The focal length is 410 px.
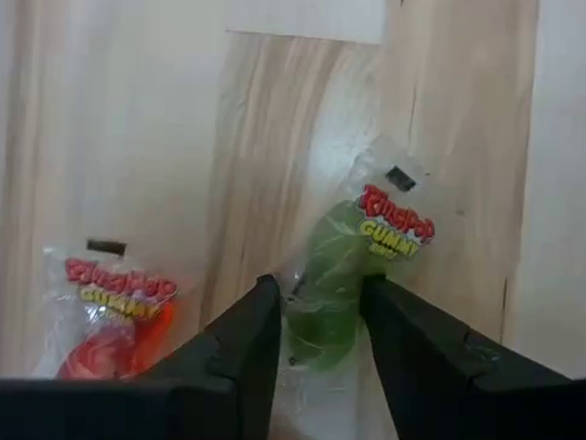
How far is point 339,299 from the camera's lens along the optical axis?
0.353 feet

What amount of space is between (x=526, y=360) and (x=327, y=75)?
0.080m

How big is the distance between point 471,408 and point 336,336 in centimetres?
5.3

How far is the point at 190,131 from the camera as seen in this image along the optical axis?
10.7 centimetres

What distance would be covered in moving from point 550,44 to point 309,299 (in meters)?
0.094

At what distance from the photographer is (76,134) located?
106 millimetres

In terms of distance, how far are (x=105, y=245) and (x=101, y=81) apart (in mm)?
43

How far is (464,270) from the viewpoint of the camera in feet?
0.359

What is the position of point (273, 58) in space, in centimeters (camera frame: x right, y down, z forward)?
(-0.5, -4.3, 10.7)

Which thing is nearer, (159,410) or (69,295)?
(159,410)

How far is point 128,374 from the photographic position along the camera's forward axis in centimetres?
10.6

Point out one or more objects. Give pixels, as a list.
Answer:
- matching clear-wrapped red gummy candy (110, 326)
- clear-wrapped green gummy candy (337, 276)

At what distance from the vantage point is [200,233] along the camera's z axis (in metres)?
0.107

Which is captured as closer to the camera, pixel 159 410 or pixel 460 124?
pixel 159 410

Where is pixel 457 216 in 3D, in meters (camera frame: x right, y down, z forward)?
(0.044, -0.001, 0.109)

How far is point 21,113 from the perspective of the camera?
0.105m

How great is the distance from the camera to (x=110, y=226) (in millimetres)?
106
